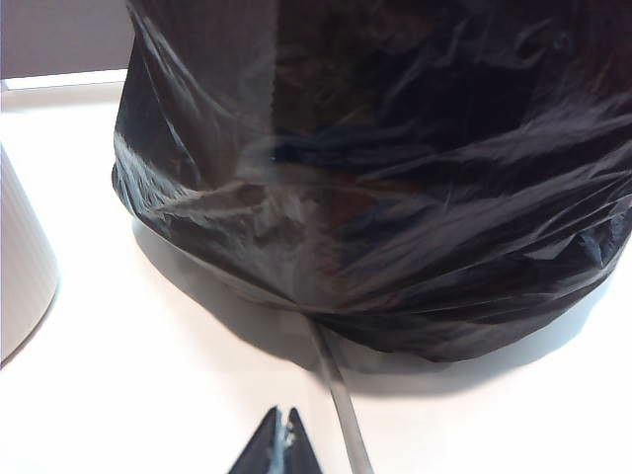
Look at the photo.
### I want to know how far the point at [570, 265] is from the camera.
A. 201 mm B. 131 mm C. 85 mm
A.

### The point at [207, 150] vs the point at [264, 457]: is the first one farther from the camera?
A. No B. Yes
B.

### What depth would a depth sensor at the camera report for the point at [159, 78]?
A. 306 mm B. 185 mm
B.

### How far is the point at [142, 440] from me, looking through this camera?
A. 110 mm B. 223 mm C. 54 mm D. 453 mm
B.

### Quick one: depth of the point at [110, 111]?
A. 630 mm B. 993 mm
A.

